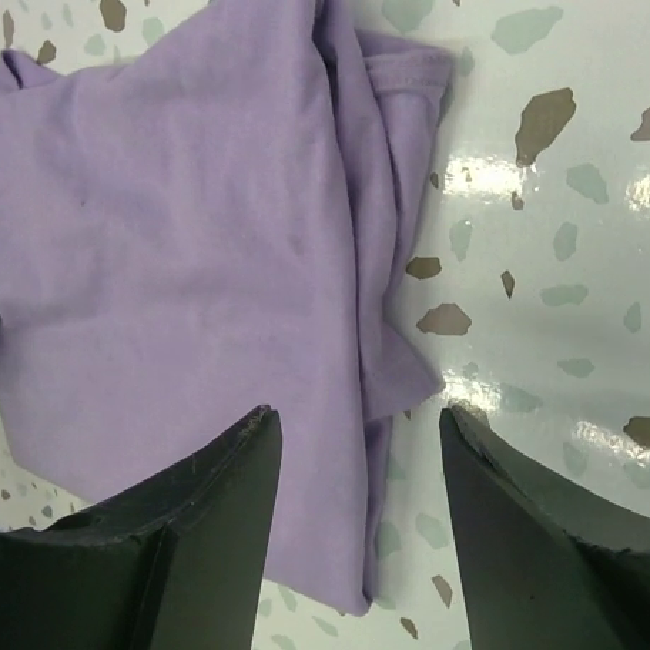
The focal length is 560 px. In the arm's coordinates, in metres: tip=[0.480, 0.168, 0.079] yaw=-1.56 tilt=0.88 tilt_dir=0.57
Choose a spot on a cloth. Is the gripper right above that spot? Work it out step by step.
Cloth: pixel (183, 224)
Going straight down, the gripper lands at: (456, 376)
Error right in the picture ≈ -0.110 m
Error up in the picture ≈ 0.056 m
Picture right, in the arm's axes = (cos(yaw), sin(yaw)) = (cos(-1.56), sin(-1.56)) = (0.011, -1.000)
Picture up, in the arm's axes = (-sin(yaw), cos(yaw)) = (1.000, 0.011)
Move = error right × picture right + error up × picture up = -0.110 × (0.011, -1.000) + 0.056 × (1.000, 0.011) = (0.055, 0.111) m
New position = tip + move = (0.480, 0.168) + (0.055, 0.111) = (0.535, 0.279) m
Length of the move = √(0.055² + 0.111²) = 0.124 m
Lined up (within 0.02 m)? 0.124 ≥ 0.02, so no
